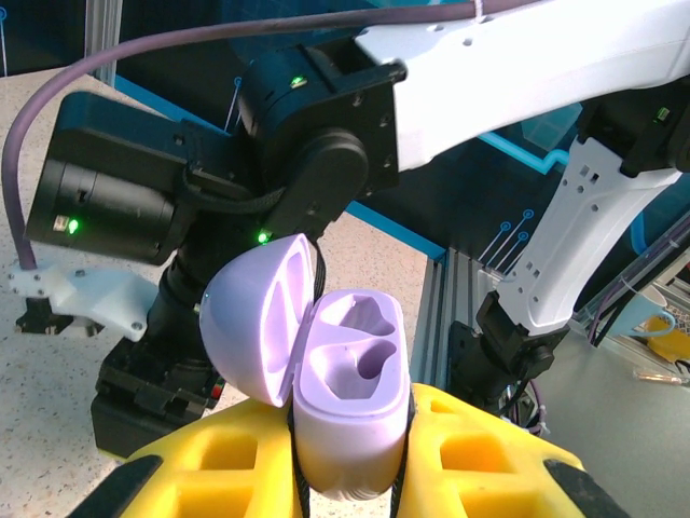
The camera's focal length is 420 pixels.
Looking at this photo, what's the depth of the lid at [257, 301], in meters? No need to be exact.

0.07 m from the camera.

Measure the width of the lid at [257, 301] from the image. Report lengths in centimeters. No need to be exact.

About 2 cm.

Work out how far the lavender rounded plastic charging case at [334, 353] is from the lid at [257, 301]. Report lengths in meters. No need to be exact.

Roughly 0.02 m in a straight line.

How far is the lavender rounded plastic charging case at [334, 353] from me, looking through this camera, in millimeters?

Around 81 mm.

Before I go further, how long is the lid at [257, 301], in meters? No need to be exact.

I'd put the lid at [257, 301] at 0.03 m.

